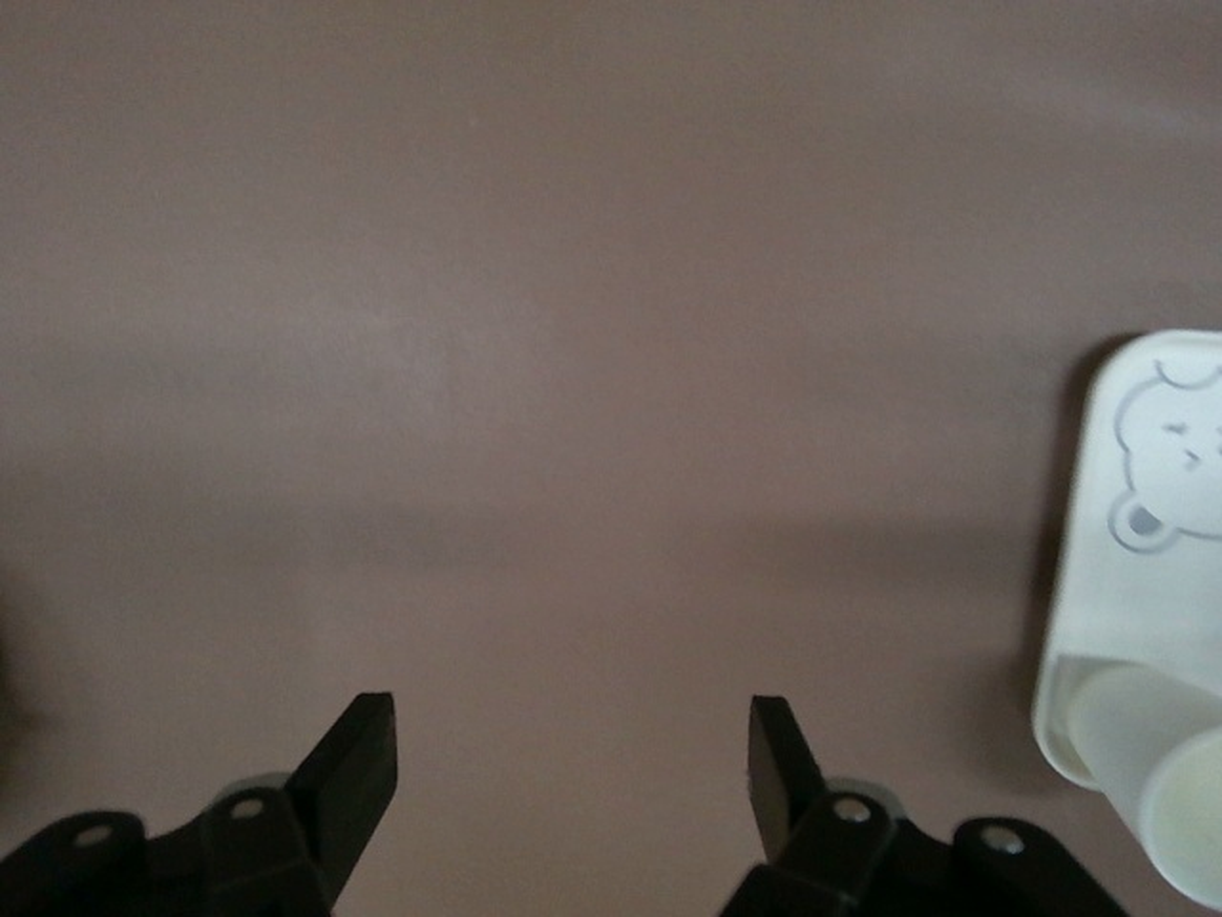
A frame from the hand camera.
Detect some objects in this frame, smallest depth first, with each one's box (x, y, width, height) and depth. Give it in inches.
- white cup: [1067, 665, 155, 244], 11.6 in
- white plastic tray: [1033, 331, 189, 458], 13.8 in

